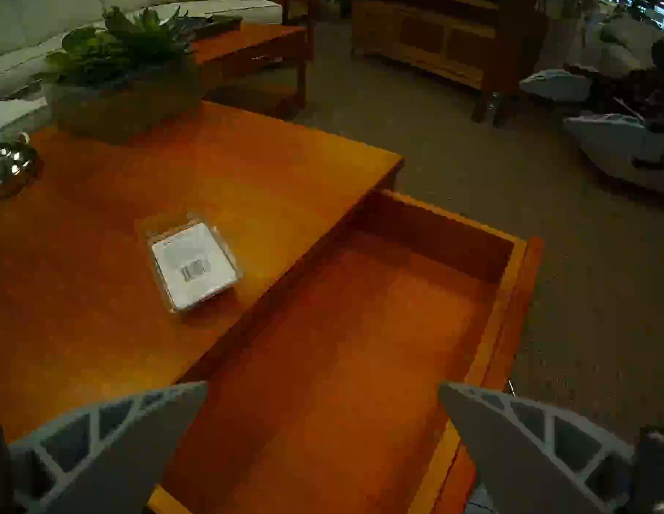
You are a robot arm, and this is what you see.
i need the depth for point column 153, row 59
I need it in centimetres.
Approximately 54.3 centimetres.
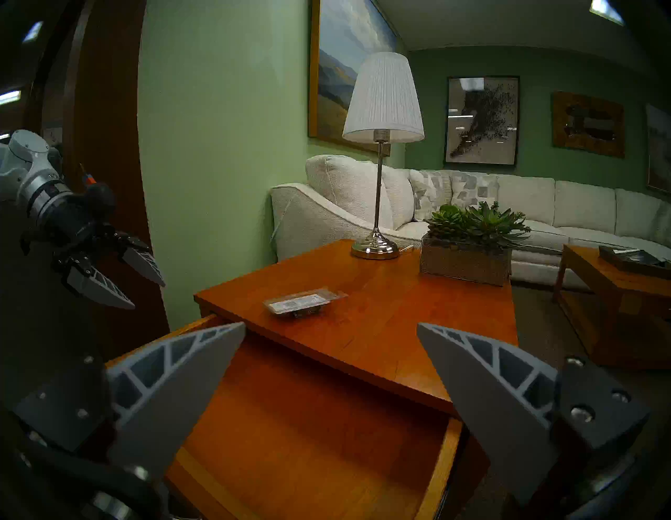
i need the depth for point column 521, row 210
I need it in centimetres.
Approximately 229.4 centimetres.
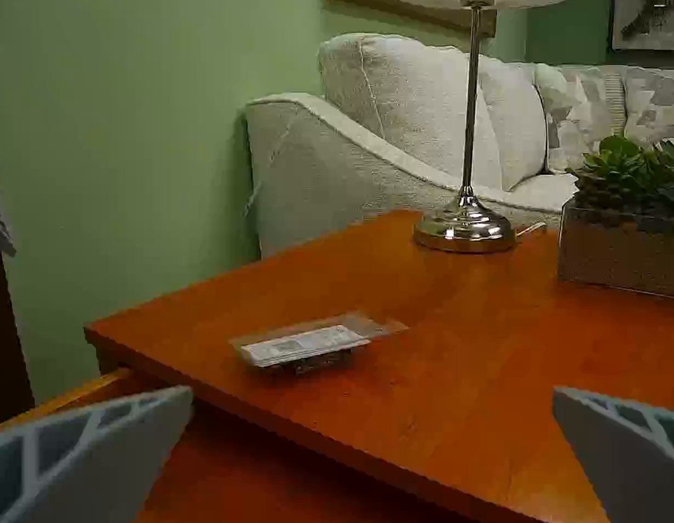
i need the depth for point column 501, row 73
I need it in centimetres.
Approximately 175.3 centimetres.
